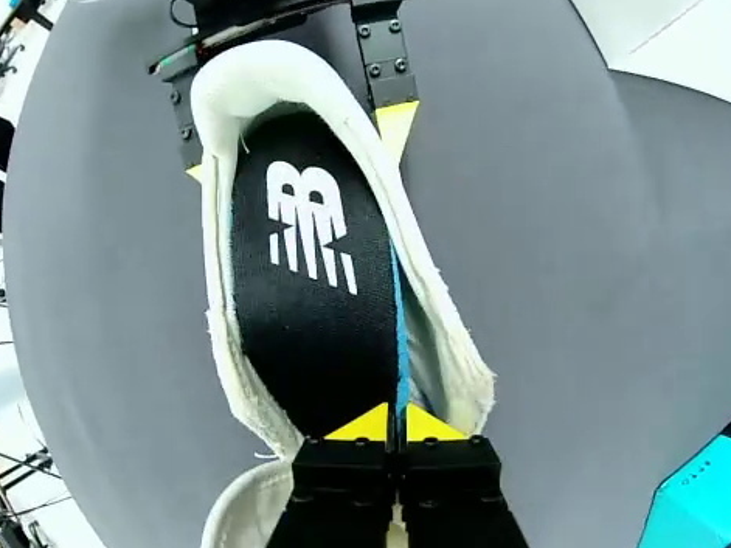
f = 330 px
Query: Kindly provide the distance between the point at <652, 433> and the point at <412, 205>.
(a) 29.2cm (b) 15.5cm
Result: a
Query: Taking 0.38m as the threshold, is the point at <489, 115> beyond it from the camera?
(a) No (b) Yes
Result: a
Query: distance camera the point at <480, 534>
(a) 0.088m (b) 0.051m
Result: b
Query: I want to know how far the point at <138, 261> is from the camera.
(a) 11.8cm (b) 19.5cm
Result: b
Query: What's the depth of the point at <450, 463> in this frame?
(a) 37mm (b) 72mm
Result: b
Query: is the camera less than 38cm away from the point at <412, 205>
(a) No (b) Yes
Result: b
